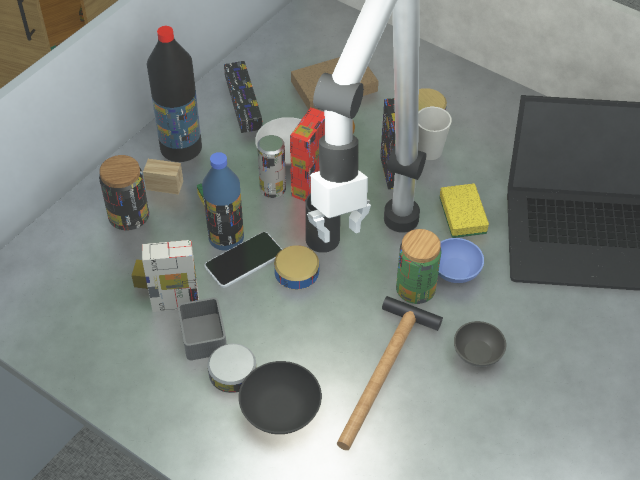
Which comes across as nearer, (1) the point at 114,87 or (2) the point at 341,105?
(2) the point at 341,105

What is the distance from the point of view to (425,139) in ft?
7.135

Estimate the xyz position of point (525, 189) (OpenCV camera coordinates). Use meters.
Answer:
(0.414, -0.102, 2.155)

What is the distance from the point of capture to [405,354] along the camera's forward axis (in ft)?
6.311

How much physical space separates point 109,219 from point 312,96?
519mm

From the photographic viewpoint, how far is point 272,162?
2.072 meters

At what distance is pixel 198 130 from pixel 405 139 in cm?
50.3

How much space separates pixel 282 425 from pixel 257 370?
4.09 inches

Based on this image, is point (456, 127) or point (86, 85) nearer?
point (86, 85)

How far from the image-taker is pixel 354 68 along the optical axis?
5.000 ft

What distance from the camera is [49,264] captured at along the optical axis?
2.049 m

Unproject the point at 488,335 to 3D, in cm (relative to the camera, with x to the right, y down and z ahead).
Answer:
(30.4, 17.3, 193.5)

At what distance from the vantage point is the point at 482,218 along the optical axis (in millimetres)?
2087

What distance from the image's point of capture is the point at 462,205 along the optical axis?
2108 mm

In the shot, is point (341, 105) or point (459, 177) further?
point (459, 177)

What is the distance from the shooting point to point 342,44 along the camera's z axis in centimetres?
245.6

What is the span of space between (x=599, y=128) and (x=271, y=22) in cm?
83.8
